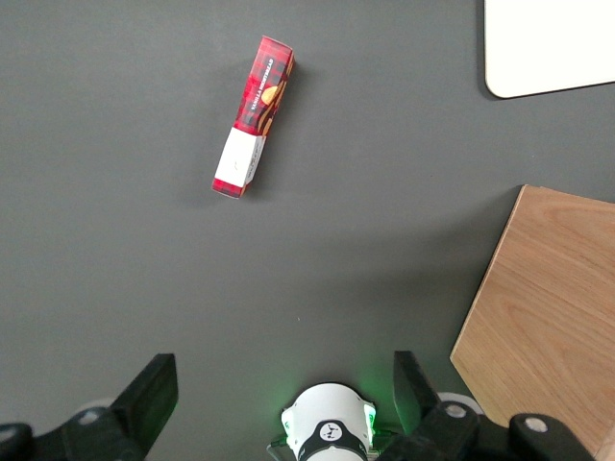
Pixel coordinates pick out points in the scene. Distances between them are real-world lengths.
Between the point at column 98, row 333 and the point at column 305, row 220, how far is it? 43.3 cm.
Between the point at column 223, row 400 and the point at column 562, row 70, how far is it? 82.0 cm.
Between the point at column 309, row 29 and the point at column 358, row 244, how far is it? 34.5 cm.
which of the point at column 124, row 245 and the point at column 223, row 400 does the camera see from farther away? The point at column 223, row 400.
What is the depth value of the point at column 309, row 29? 54.8 cm.
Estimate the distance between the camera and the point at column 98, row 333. 67.7 cm.
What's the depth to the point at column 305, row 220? 62.9 cm.
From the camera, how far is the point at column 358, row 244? 64.3 cm.
